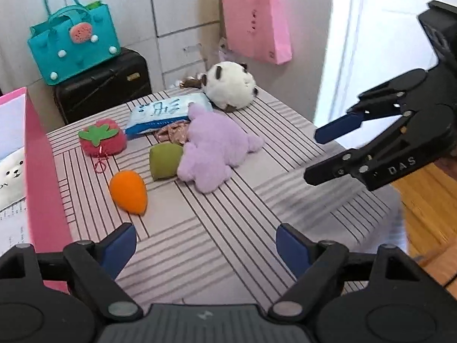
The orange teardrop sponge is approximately 4cm in width.
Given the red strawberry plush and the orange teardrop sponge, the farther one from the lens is the red strawberry plush.
